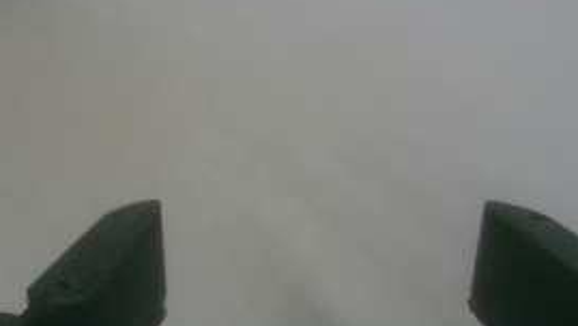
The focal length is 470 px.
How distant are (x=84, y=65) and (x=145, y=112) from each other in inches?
1.92

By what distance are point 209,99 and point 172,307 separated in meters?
0.10

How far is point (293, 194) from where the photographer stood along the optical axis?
18.9cm

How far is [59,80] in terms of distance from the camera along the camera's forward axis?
9.11 inches

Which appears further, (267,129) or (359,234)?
(267,129)

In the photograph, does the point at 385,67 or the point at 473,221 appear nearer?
the point at 473,221

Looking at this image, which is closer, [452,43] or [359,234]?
[359,234]

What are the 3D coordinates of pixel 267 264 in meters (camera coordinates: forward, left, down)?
(0.171, 0.008, 0.038)

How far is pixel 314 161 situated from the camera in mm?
199

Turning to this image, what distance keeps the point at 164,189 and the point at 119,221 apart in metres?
0.11

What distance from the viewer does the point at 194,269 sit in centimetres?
17.0

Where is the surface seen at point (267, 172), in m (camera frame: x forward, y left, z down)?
(0.196, 0.009, 0.004)

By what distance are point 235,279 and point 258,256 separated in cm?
1.3

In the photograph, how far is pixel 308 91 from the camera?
22.3 cm

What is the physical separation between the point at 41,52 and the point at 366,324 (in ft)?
0.69

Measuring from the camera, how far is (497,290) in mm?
95

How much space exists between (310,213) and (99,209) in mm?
85

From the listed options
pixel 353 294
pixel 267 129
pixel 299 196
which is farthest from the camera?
pixel 267 129

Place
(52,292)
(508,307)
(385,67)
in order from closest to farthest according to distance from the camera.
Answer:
(52,292)
(508,307)
(385,67)

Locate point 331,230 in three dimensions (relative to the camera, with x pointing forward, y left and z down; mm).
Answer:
(179, -16, 26)

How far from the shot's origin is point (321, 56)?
236 millimetres

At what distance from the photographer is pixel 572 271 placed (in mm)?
77

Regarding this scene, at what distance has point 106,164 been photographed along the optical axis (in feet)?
0.66
